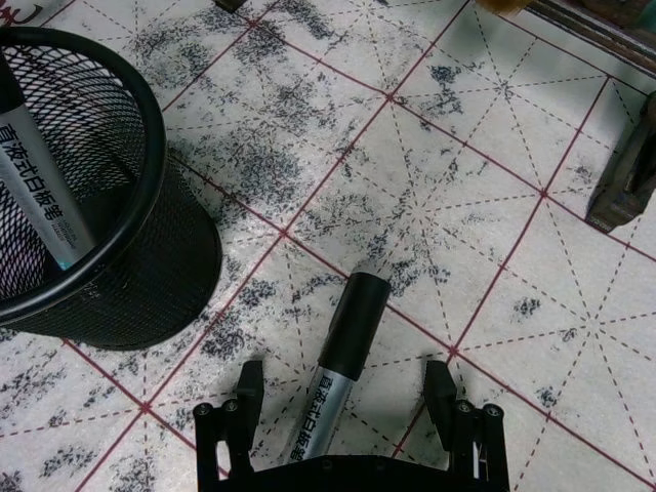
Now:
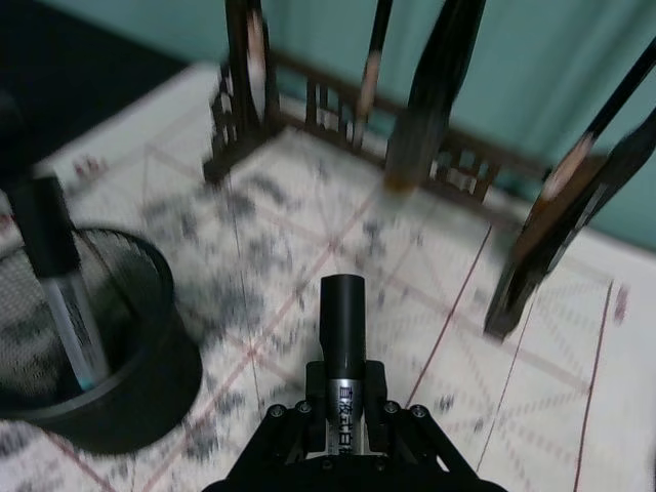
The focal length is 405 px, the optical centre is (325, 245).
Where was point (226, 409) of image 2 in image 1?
[252, 300]
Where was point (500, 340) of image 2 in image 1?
[606, 233]
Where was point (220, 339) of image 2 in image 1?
[243, 214]
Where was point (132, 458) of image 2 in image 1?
[142, 353]
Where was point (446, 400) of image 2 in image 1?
[529, 303]
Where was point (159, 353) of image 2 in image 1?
[150, 231]
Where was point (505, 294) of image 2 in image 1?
[627, 172]
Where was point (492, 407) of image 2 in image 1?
[588, 314]
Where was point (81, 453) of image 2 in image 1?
[83, 345]
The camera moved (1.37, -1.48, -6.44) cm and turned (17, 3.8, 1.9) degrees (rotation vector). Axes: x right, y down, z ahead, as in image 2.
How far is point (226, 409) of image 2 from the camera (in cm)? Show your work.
Match in image 1: (252, 300)
Lens distortion: small
With the camera's turn undone = (252, 300) rotated by (-17, -3.8, -1.9) degrees = (220, 437)
Shift in y = 437 - 409 = 28 px
Pixels from centre = 437 - 245 = 192 px
Depth = (focal length * move down - pixels from centre * move ahead) / shift = (405 * (-1.48) - 192 * (-6.44)) / 28 = (-599.4 - (-1236.48)) / 28 = 637.08 / 28 = 22.8 cm
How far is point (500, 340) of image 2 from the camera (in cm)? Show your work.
Match in image 1: (606, 233)
Lens distortion: small
With the camera's turn undone = (606, 233) rotated by (-17, -3.8, -1.9) degrees = (577, 345)
Shift in x = 577 - 500 = 77 px
Pixels from centre = 577 - 325 = 252 px
Depth = (focal length * move right - pixels from centre * move ahead) / shift = (405 * 1.37 - 252 * (-6.44)) / 77 = (554.85 - (-1622.88)) / 77 = 2177.73 / 77 = 28.3 cm
